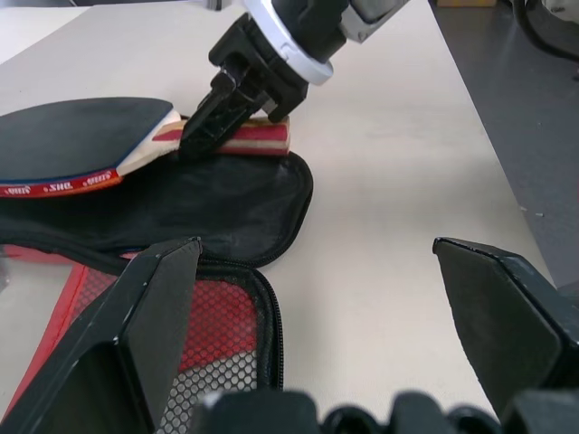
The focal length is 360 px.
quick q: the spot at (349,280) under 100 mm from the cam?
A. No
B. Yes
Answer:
A. No
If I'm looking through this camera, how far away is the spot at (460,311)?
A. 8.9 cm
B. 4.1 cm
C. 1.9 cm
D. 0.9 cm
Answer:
A. 8.9 cm
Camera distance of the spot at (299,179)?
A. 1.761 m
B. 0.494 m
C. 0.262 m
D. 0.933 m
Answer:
C. 0.262 m
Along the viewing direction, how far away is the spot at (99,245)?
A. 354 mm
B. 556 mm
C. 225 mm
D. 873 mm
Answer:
C. 225 mm
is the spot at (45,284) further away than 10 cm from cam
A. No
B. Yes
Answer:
B. Yes
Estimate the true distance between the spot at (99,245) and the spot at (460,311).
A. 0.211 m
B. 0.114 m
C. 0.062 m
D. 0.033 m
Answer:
A. 0.211 m
